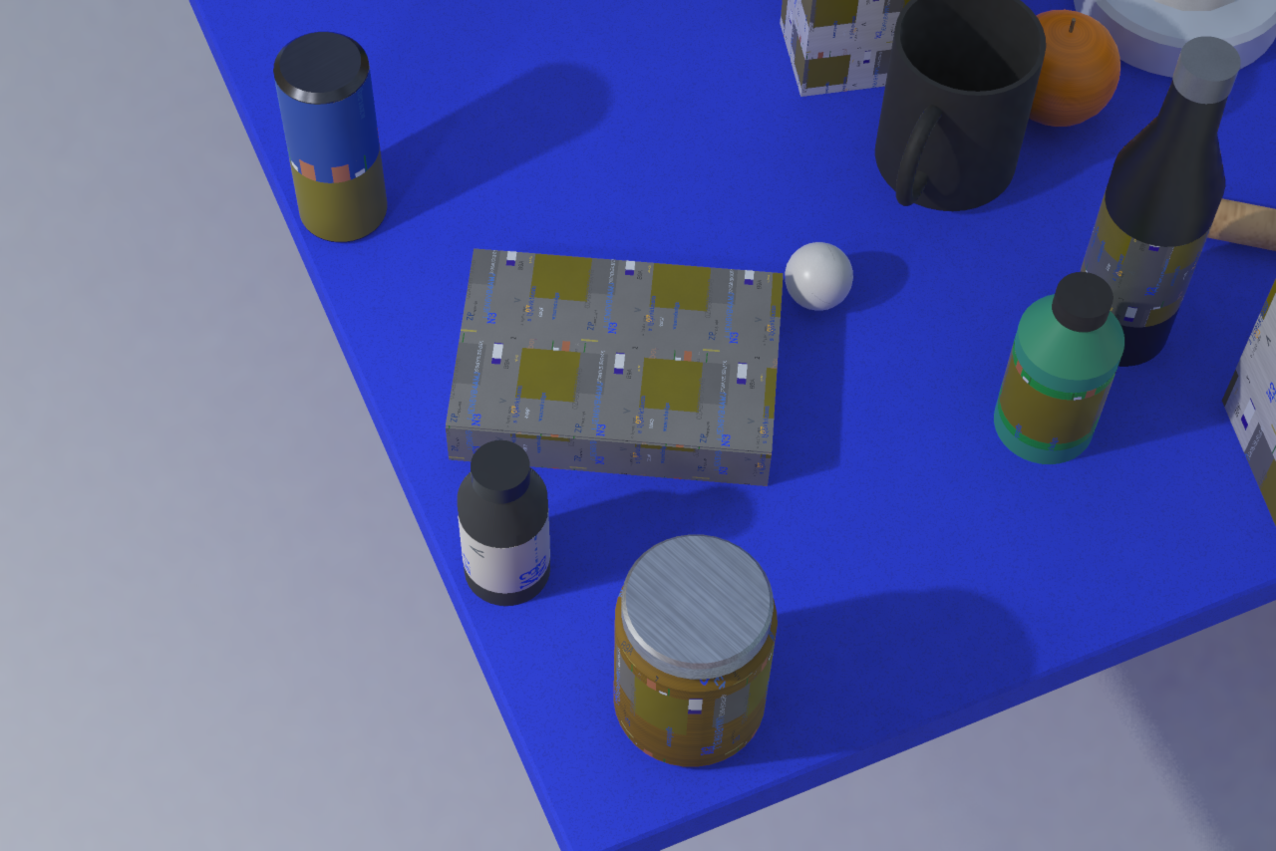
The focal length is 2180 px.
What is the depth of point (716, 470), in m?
1.213
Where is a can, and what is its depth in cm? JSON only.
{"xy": [331, 135], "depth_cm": 122.1}
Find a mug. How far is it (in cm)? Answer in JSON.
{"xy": [950, 126], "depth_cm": 126.4}
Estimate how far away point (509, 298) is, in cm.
124.6
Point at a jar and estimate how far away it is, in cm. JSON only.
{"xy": [693, 650], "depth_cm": 103.8}
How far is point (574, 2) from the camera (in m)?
1.417
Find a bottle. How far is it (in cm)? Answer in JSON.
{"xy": [503, 525], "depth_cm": 111.2}
